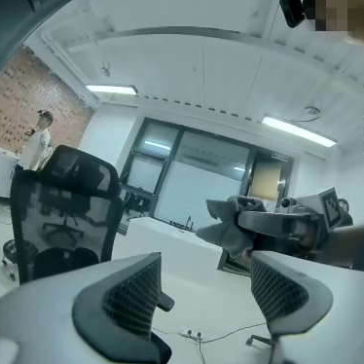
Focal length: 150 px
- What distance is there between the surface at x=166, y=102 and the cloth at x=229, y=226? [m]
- Estimated: 3.40 m.
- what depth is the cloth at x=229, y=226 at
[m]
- Somewhere near 0.18 m.
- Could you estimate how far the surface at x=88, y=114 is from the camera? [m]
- Its depth is about 3.39 m.
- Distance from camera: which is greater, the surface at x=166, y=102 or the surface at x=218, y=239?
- The surface at x=166, y=102 is further.
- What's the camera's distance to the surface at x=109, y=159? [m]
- Approximately 3.13 m.
